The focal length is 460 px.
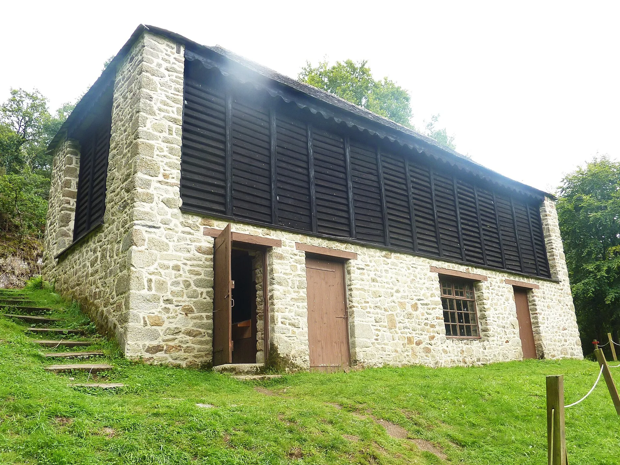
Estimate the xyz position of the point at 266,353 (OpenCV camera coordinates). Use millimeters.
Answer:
(-789, 2223, 8454)

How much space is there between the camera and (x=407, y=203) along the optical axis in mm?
12435

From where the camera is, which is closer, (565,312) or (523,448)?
(523,448)

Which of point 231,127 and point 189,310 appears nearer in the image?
point 189,310

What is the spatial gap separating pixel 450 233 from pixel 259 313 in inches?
272

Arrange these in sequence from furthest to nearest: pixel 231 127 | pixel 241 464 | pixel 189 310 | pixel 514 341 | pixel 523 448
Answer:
pixel 514 341 → pixel 231 127 → pixel 189 310 → pixel 523 448 → pixel 241 464

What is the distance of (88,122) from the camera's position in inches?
440

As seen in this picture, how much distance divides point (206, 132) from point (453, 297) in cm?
803

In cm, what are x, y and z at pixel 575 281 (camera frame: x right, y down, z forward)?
(1346, 250, 2306)

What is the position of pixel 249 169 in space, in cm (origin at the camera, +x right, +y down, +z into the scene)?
(-122, -127, 932)

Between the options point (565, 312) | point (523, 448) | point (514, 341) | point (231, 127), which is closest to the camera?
point (523, 448)

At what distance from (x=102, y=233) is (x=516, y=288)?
12.6m

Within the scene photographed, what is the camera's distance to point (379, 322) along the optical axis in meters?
10.3

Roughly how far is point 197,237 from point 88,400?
3749mm

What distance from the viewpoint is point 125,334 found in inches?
278

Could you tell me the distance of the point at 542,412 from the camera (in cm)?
666

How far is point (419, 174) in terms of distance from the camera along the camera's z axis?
13073 millimetres

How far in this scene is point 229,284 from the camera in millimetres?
7297

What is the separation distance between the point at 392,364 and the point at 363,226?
128 inches

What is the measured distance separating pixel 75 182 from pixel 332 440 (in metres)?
9.99

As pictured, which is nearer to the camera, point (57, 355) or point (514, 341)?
point (57, 355)

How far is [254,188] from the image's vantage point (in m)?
9.28

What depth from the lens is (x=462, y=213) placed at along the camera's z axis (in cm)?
1408
